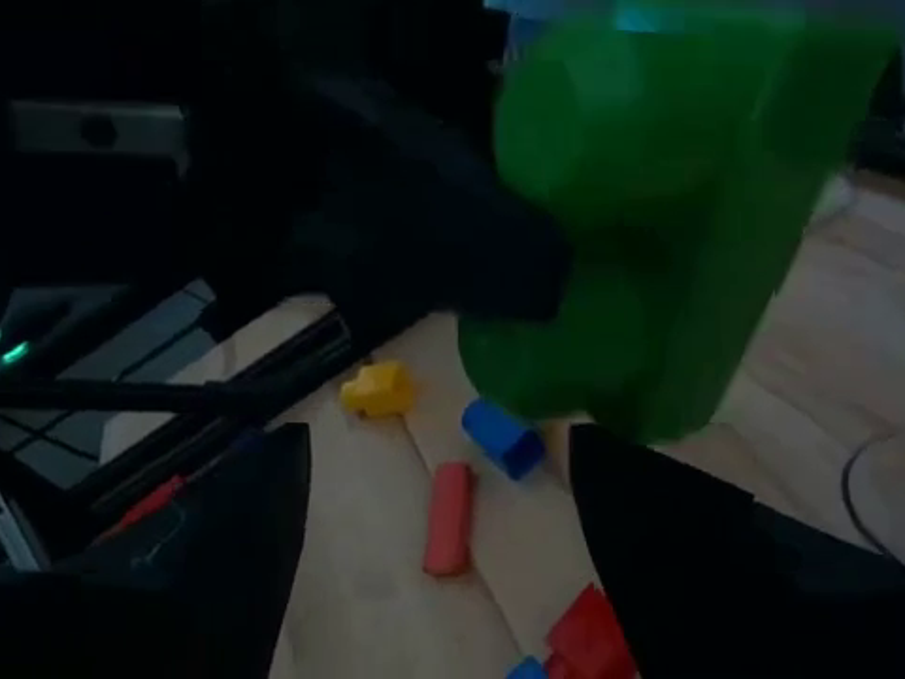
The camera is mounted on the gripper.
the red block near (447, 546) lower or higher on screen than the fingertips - lower
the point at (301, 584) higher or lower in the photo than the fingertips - lower
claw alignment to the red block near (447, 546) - right 1 inch, down 8 inches
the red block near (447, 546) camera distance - 15 inches
